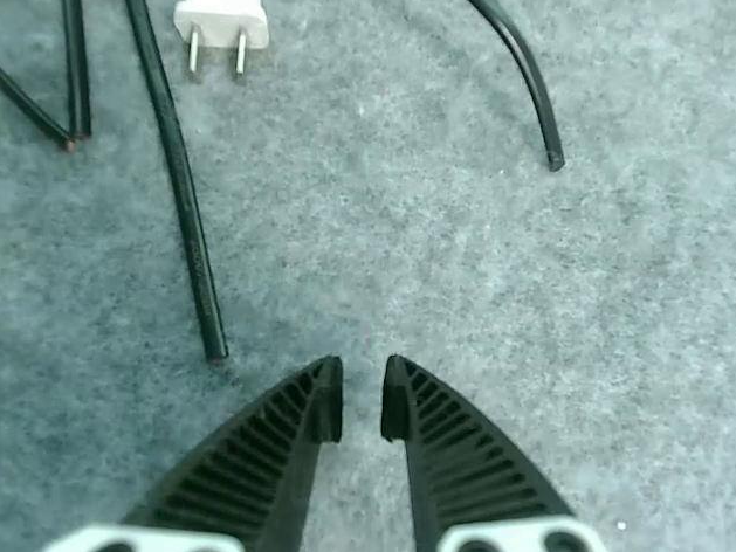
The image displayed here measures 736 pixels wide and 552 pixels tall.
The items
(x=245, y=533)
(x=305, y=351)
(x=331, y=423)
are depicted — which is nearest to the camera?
(x=245, y=533)

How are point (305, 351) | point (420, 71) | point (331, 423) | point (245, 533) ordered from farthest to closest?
point (420, 71), point (305, 351), point (331, 423), point (245, 533)

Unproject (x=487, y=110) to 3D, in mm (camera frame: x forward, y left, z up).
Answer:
(158, -36, 50)

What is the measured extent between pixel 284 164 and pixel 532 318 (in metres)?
0.081

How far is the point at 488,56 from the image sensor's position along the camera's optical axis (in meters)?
0.162

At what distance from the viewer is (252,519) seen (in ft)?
0.266

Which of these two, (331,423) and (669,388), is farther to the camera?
(669,388)

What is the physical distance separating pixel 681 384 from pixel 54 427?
163 millimetres

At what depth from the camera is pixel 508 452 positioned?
9.2 cm

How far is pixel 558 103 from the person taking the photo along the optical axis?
6.36 inches

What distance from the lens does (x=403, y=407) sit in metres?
0.112

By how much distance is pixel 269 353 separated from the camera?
135 mm

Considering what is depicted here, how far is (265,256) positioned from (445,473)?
7.5cm

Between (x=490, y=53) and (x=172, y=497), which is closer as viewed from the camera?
(x=172, y=497)

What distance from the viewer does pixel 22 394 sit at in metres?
0.126

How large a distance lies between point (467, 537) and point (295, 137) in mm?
111

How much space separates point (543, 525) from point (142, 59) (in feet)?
0.480

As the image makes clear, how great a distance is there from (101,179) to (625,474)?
15.9 centimetres

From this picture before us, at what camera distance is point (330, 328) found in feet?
0.453

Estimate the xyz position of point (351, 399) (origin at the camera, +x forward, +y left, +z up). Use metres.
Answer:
(0.135, 0.004, -0.032)

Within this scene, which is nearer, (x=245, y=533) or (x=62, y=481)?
(x=245, y=533)

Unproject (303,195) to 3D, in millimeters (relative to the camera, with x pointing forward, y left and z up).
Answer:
(144, 18, 22)

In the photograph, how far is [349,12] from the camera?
0.521ft
